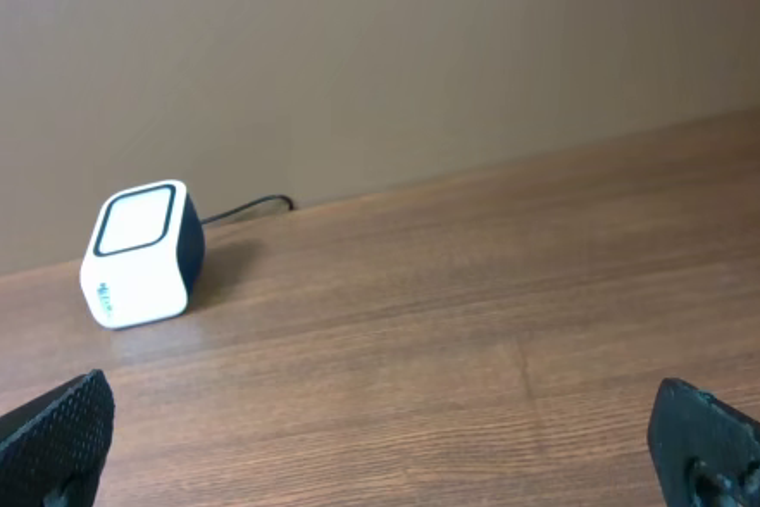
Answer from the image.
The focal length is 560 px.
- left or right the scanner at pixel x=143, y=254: Left
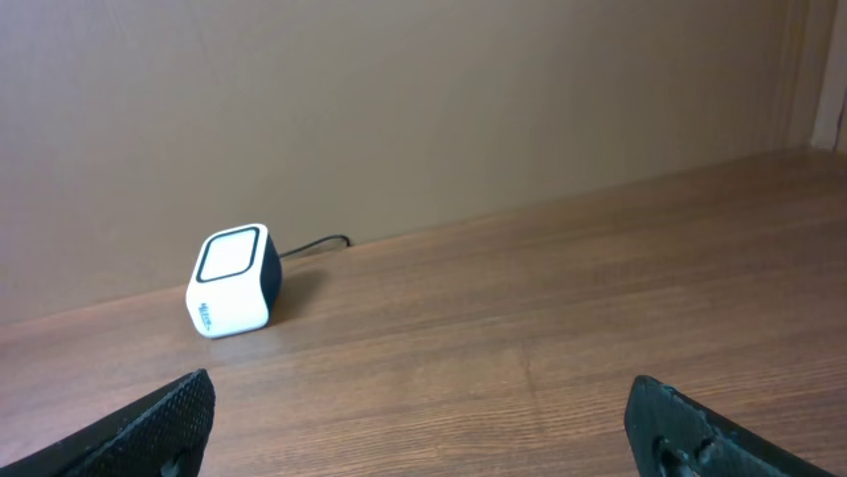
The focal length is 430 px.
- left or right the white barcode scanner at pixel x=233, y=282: Left
